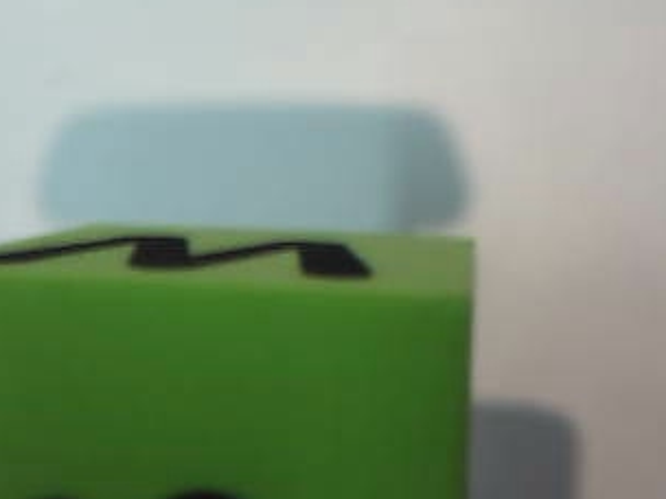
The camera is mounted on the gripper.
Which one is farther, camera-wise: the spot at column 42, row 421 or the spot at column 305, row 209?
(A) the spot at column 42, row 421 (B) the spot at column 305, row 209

B

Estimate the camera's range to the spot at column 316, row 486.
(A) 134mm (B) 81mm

B

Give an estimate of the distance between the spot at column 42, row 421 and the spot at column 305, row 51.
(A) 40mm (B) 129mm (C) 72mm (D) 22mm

B

